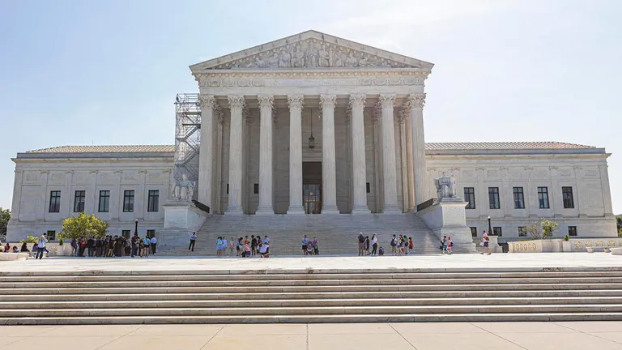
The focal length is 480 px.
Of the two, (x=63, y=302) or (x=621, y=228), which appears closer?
(x=63, y=302)

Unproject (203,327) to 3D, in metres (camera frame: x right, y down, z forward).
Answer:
(-2.40, 3.42, 10.77)

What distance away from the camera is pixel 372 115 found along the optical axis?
47781mm

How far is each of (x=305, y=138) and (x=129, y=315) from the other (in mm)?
38128

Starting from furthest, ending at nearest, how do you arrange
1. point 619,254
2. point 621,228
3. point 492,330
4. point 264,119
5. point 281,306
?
point 621,228, point 264,119, point 619,254, point 281,306, point 492,330

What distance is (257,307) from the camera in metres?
12.1

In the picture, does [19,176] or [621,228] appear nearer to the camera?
[19,176]

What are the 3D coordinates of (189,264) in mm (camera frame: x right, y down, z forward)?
(-4849, 3560, 19125)

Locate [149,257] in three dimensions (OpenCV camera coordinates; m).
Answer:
(-9.48, 4.82, 28.22)

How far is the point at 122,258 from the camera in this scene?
26625 mm

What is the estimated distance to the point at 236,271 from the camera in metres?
14.1

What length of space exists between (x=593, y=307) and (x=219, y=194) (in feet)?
122

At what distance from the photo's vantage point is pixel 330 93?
42594 mm

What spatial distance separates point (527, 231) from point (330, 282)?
152 feet

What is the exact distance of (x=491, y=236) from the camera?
38250 millimetres

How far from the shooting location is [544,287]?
513 inches

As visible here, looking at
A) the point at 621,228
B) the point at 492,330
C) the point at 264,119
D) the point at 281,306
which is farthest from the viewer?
the point at 621,228

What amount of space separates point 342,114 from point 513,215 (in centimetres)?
2278

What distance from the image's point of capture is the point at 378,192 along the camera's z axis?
1837 inches

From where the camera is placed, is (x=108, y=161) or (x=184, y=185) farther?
(x=108, y=161)

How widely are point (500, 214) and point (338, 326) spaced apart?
158 feet

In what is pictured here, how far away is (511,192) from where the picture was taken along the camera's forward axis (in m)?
54.6

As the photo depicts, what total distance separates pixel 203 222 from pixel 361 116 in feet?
53.8
